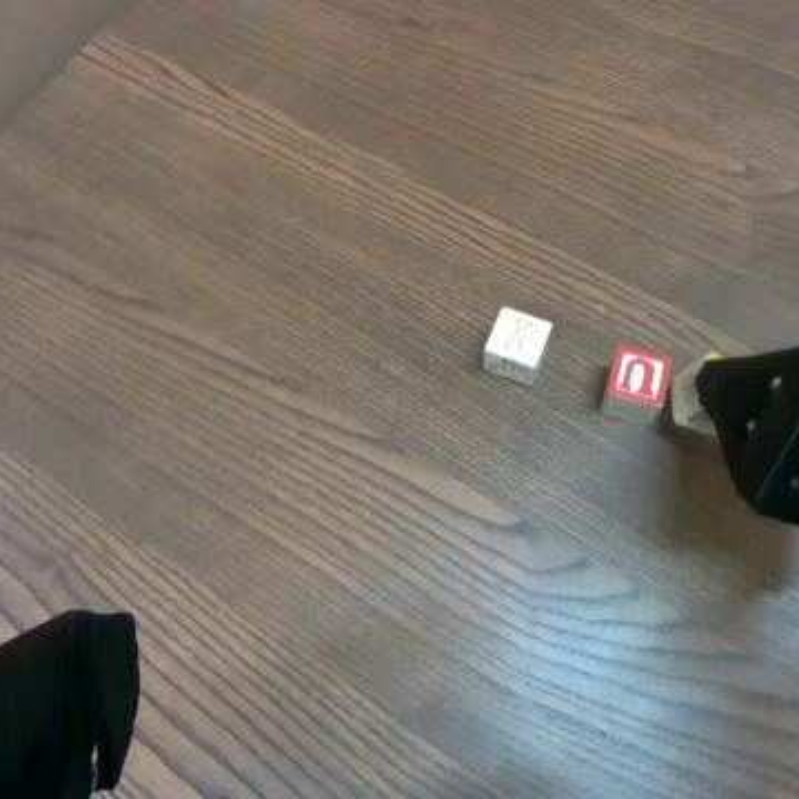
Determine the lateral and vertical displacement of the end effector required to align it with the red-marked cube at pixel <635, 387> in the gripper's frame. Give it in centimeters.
Right by 9.2 centimeters and down by 9.1 centimeters
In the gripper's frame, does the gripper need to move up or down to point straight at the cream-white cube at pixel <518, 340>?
Down
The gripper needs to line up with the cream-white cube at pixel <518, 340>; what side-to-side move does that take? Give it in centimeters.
Right by 3.0 centimeters
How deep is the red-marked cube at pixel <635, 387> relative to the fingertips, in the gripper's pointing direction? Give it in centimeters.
About 27.8 centimeters
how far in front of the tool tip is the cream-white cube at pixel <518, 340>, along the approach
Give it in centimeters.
About 30.2 centimeters
